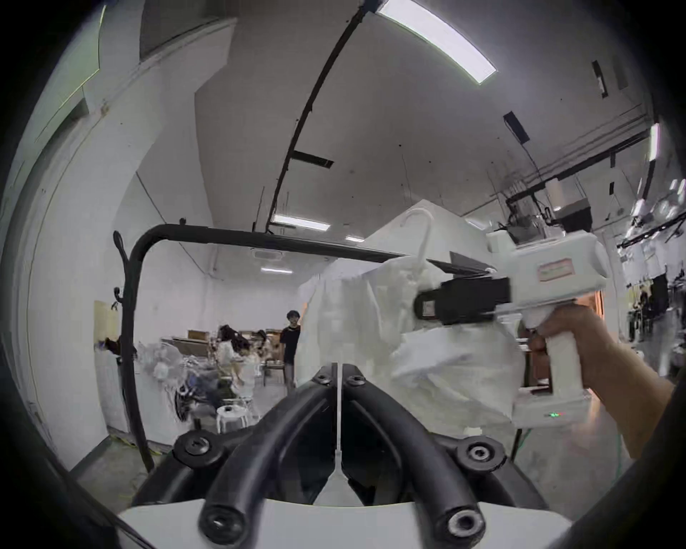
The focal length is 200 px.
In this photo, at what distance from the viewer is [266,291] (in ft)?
22.59

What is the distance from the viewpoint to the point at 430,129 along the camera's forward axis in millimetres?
3320

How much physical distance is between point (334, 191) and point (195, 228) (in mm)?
5919

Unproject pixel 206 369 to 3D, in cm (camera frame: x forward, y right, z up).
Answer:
(270.2, -232.0, -158.1)

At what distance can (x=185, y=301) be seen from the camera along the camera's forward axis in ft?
15.37

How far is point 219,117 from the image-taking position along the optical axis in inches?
113.53

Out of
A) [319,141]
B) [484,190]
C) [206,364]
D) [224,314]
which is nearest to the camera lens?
[206,364]

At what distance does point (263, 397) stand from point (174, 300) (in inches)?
130.26

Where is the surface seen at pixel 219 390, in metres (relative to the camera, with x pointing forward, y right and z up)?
(1.896, -1.488, -1.384)

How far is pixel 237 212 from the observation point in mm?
6368

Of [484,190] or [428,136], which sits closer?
[428,136]

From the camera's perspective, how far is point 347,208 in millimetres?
6378

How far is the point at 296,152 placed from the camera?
425.5cm

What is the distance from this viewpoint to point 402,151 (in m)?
4.08

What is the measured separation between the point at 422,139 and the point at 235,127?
13.563ft

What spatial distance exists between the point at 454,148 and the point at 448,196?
70.05 inches

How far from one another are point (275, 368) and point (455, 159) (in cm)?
646.3

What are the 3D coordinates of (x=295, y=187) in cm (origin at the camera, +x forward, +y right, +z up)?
(547.7, -139.2, 257.6)

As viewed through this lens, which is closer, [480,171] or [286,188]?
[480,171]

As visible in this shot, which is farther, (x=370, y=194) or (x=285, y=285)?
(x=285, y=285)

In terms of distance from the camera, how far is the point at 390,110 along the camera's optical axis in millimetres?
3057

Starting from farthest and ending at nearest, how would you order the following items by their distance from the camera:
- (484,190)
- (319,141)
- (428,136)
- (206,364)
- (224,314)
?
(224,314), (484,190), (319,141), (428,136), (206,364)

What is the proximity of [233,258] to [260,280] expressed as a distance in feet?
4.73
